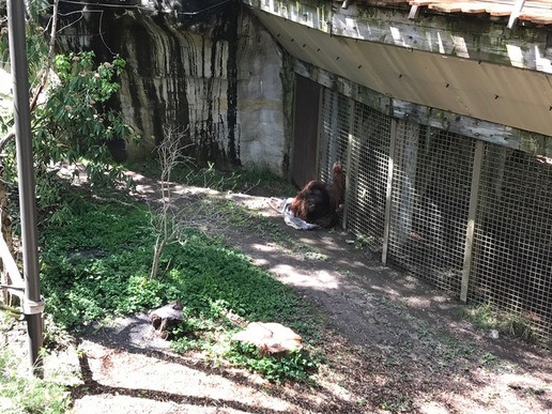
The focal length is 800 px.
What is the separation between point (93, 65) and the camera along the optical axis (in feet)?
54.8

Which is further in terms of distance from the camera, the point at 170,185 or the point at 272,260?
the point at 170,185

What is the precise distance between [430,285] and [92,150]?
616 cm

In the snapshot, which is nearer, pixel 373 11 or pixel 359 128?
pixel 373 11

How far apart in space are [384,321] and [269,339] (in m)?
2.03

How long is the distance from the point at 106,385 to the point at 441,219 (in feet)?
18.8

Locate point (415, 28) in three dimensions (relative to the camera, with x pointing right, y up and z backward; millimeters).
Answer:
(1772, 2286, -10466)

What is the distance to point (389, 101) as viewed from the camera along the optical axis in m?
12.6

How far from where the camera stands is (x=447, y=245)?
40.4 ft

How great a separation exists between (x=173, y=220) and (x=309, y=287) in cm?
228

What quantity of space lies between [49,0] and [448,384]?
35.0 feet

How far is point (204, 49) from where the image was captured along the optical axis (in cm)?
1633

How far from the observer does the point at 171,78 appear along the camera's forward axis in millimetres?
16686

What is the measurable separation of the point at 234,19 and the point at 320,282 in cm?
635

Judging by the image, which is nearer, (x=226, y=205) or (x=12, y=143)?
(x=12, y=143)

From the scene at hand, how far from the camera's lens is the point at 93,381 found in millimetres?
9473

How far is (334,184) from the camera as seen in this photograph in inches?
582

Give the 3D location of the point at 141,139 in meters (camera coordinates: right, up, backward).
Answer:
(-2.90, 1.46, -17.13)

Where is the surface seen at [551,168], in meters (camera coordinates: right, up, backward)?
(3.55, 0.50, -10.75)

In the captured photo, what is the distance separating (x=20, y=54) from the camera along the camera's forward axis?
600 cm

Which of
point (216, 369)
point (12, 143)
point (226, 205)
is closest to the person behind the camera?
point (216, 369)

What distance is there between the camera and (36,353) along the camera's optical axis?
22.2 ft

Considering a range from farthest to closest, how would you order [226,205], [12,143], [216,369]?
[226,205] → [12,143] → [216,369]
